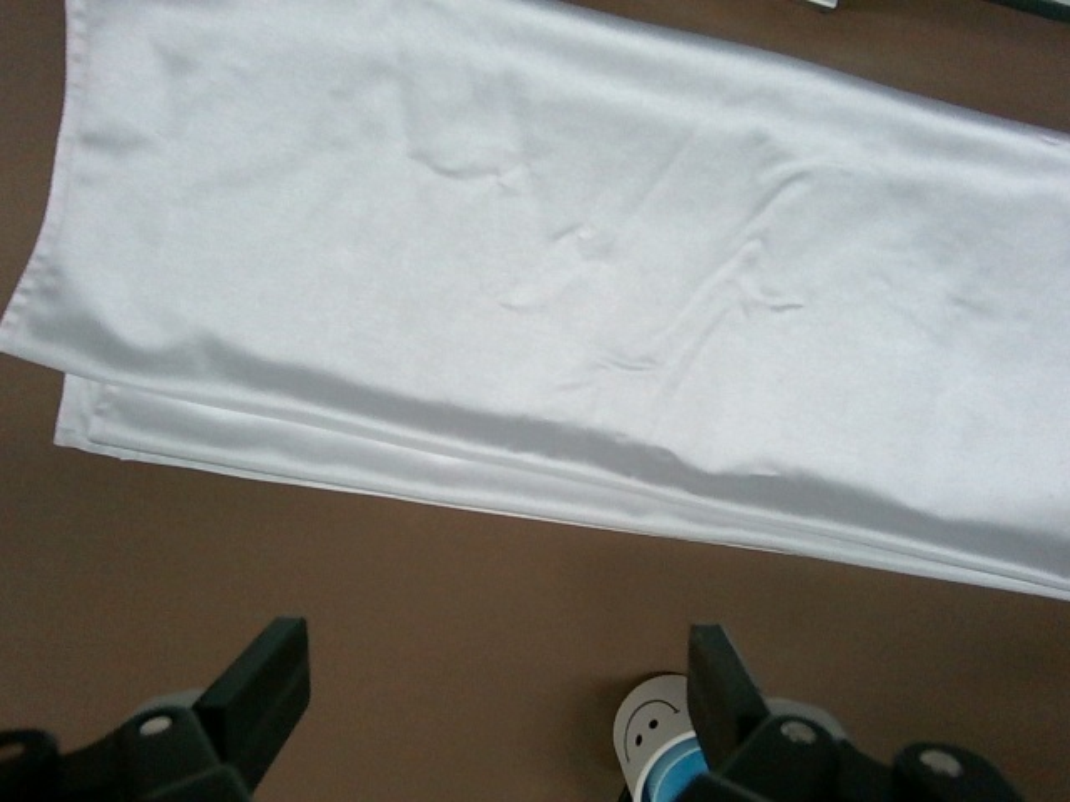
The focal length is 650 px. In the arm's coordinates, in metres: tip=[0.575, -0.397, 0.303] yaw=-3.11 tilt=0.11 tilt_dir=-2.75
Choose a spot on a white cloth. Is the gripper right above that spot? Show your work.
White cloth: at (544, 259)
Spot straight below the gripper: (482, 476)
Gap right in the picture: about 0.047 m
Gap up in the picture: about 0.152 m
Picture right, in the arm's axes = (cos(yaw), sin(yaw)) = (cos(-3.11), sin(-3.11)) = (-1.000, -0.032)
Picture up, in the arm's axes = (-sin(yaw), cos(yaw)) = (0.032, -1.000)
Move = gap right * picture right + gap up * picture up = 0.047 * (-1.000, -0.032) + 0.152 * (0.032, -1.000) = (-0.042, -0.154) m
New position = tip + move = (0.575, -0.397) + (-0.042, -0.154) = (0.533, -0.551) m
Distance to move = sqrt((-0.042)^2 + (-0.154)^2) = 0.160 m
Lined up (within 0.02 m)? 0.160 >= 0.02, so no
